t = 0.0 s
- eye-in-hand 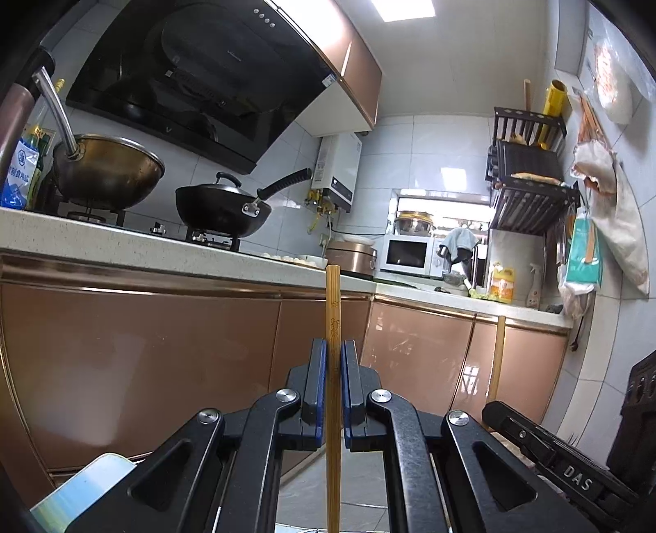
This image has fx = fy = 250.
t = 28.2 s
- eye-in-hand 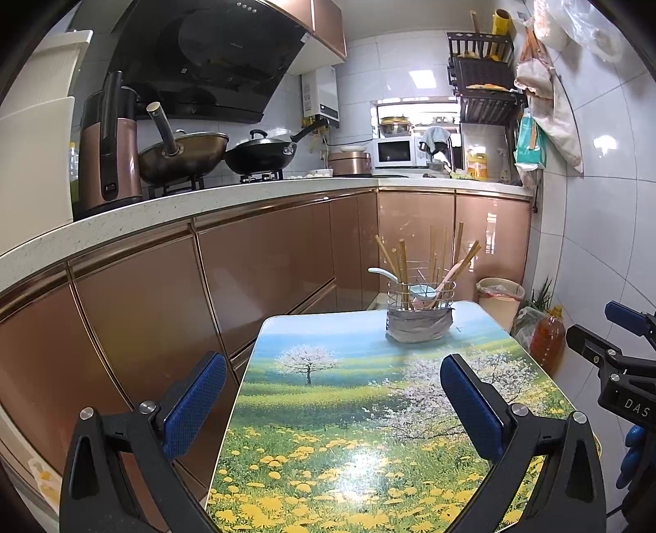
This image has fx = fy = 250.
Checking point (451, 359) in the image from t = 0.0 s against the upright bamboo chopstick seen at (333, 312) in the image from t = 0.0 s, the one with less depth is the upright bamboo chopstick seen at (333, 312) in the image from t = 0.0 s.
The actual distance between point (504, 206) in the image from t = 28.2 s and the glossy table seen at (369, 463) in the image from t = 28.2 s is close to 133.7 cm.
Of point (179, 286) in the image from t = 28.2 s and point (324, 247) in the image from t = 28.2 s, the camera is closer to point (179, 286) in the image from t = 28.2 s.
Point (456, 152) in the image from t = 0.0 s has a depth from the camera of 145.0 cm.
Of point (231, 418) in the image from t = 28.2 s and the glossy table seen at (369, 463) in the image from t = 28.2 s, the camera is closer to the glossy table seen at (369, 463) in the image from t = 28.2 s.
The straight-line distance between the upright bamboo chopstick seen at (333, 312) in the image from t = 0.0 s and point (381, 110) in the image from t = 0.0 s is 208.6 cm.
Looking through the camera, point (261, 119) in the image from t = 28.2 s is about 112.9 cm away.
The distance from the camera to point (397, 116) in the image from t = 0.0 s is 166.9 cm.
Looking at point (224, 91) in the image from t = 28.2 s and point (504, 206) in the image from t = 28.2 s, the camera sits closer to point (224, 91) in the image from t = 28.2 s.
